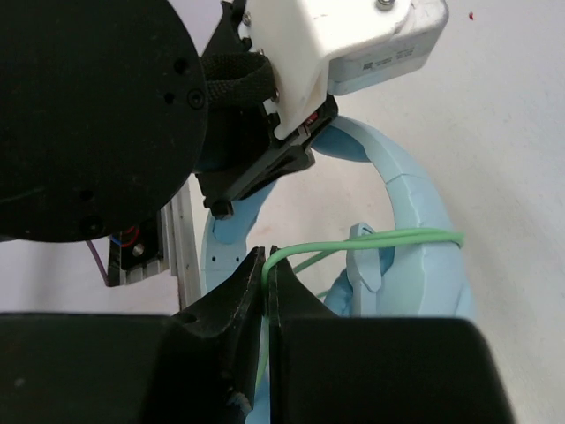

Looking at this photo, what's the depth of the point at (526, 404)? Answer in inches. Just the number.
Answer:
12
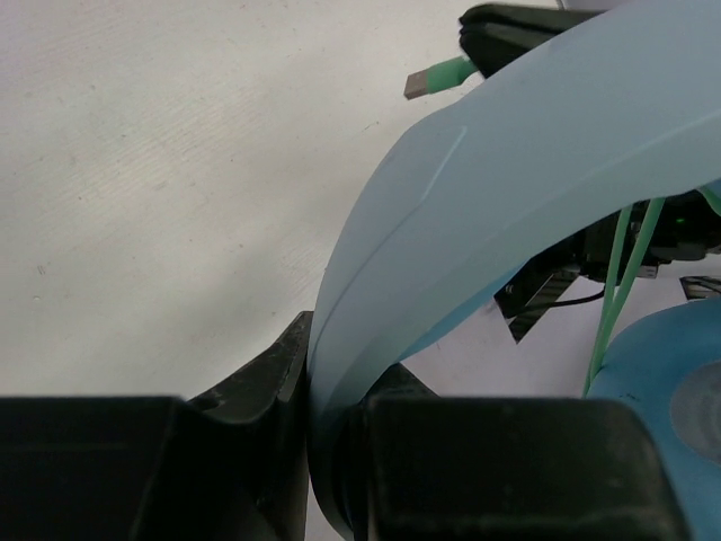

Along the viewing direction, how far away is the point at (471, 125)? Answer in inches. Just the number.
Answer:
3
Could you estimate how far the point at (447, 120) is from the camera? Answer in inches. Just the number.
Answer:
3
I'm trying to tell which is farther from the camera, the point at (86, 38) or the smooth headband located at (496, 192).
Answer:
point at (86, 38)
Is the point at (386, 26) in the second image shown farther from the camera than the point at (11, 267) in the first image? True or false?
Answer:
False
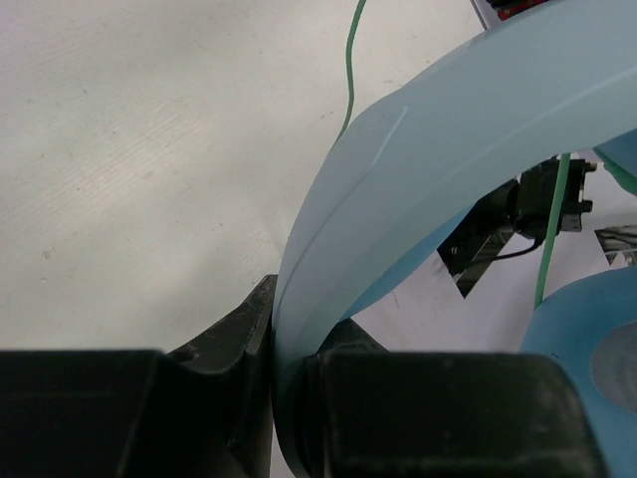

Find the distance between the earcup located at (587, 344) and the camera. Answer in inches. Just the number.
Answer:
6
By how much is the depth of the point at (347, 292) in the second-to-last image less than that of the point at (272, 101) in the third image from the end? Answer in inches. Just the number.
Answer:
3
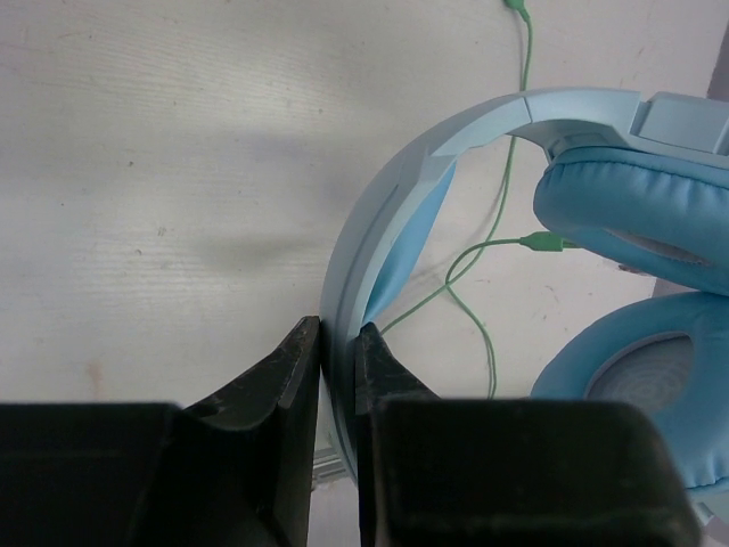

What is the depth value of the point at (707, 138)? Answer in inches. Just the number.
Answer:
5
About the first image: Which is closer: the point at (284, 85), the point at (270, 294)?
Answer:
point at (270, 294)
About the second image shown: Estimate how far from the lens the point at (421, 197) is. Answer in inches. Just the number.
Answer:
3
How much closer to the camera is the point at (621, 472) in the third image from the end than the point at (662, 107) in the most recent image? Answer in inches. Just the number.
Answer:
4
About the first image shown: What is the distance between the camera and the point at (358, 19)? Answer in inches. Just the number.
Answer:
4
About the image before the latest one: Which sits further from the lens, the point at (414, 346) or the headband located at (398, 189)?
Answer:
point at (414, 346)
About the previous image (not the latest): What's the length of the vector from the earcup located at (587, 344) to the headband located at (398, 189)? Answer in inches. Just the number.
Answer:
6
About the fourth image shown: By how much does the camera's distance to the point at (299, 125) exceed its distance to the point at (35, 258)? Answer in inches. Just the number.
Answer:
2
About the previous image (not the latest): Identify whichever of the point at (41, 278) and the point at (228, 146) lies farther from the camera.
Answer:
point at (228, 146)
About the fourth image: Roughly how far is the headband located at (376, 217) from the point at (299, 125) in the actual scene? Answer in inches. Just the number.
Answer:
9
